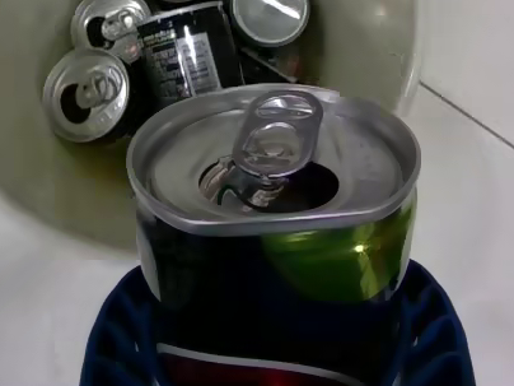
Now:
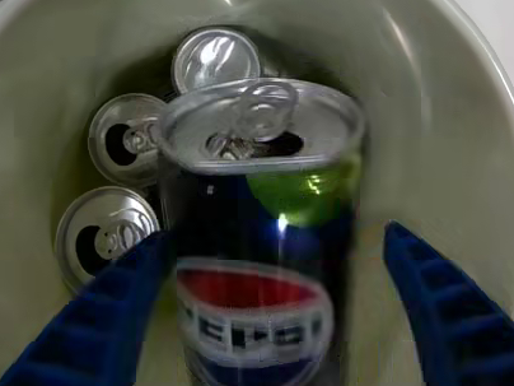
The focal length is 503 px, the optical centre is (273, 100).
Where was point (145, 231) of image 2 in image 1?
[119, 86]
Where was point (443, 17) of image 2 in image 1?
out of view
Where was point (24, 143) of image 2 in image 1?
[9, 3]
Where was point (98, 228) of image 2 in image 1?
[78, 85]
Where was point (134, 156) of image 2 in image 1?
[112, 42]
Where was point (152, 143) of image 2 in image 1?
[126, 30]
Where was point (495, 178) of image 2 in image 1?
out of view
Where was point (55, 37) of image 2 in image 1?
out of view
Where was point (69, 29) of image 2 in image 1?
out of view
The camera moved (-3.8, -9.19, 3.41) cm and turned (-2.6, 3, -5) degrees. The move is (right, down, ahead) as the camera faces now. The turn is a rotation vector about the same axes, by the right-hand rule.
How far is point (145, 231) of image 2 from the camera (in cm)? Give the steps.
Same point in image 1: (119, 86)
Lens distortion: small
With the camera's turn undone = (119, 86) rotated by (2.6, -3, 5) degrees = (92, 48)
Parallax in y = 48 - 231 = -183 px
Pixels from centre = 48 - 100 = -52 px
Depth = (focal length * move down - pixels from centre * move ahead) / parallax = (503 * (-9.19) - (-52) * 3.41) / (-183) = (-4622.57 - (-177.32)) / (-183) = -4445.25 / (-183) = 24.3 cm
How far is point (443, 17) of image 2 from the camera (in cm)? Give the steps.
Same point in image 1: out of view, so can't triangulate
Depth ≈ 17.7 cm
